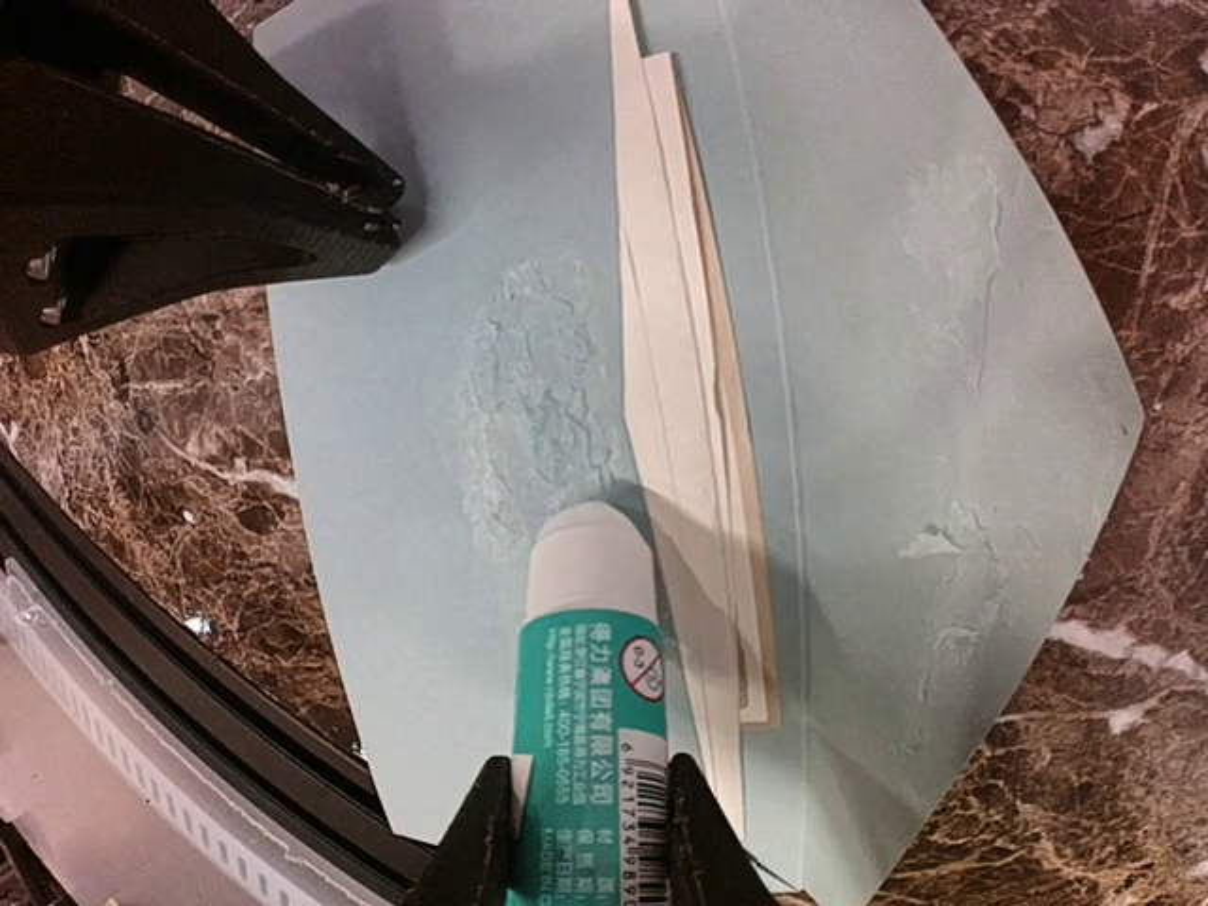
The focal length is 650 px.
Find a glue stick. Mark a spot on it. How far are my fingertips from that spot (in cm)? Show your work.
Where the fingertips would meet: at (588, 782), depth ≈ 9.4 cm
Glue stick: at (589, 644), depth ≈ 8.9 cm
Ahead = object depth - fingertip depth = 8.9 - 9.4 = -0.5 cm
Right of the fingertips ≈ 0.0 cm
Down from the fingertips ≈ -2.5 cm
Straight-line distance = sqrt(ahead^2 + right^2 + down^2) = sqrt((-0.5)^2 + 0.0^2 + (-2.5)^2) = 2.5 cm
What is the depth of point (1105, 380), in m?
0.08
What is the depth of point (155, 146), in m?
0.07
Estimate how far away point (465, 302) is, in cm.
11.8
